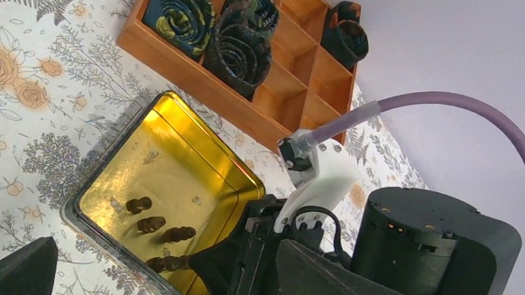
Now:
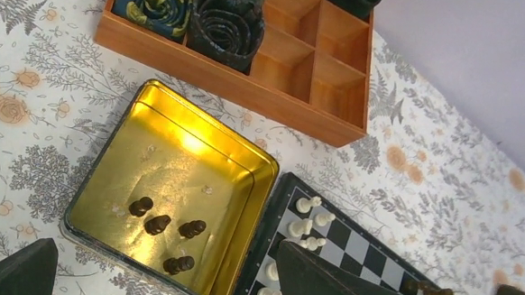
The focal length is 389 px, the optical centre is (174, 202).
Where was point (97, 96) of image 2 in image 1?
[113, 96]
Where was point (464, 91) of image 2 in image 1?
[417, 146]
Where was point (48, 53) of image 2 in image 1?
[73, 47]
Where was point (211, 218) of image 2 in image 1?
[197, 227]
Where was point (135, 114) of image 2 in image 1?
[146, 119]
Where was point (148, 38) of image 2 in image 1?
[170, 51]
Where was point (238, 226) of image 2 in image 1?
[222, 236]
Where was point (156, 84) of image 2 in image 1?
[173, 96]
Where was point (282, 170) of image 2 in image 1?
[266, 193]
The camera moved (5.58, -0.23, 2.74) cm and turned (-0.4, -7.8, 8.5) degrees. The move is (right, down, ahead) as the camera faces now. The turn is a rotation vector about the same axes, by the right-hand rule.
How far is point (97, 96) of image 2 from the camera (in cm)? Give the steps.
Match in image 1: (113, 96)
Lens distortion: small
Without the rotation = (113, 96) rotated by (0.4, 7.8, -8.5) degrees = (151, 101)
Disparity in x = 151 − 97 = 54 px
Pixels from centre = 151 − 174 = -23 px
Depth = (focal length × move right − pixels from centre × move ahead) ÷ disparity = (389 × 5.58 − (-23) × 2.74) ÷ 54 = (2170.62 − (-63.02)) ÷ 54 = 2233.64 ÷ 54 = 41.4 cm
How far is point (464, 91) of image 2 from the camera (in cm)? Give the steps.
Match in image 1: (417, 146)
Lens distortion: small
Without the rotation = (417, 146) rotated by (0.4, 7.8, -8.5) degrees = (485, 94)
Disparity in x = 485 − 464 = 21 px
Pixels from centre = 485 − 174 = 311 px
Depth = (focal length × move right − pixels from centre × move ahead) ÷ disparity = (389 × 5.58 − 311 × 2.74) ÷ 21 = (2170.62 − 852.14) ÷ 21 = 1318.48 ÷ 21 = 62.8 cm
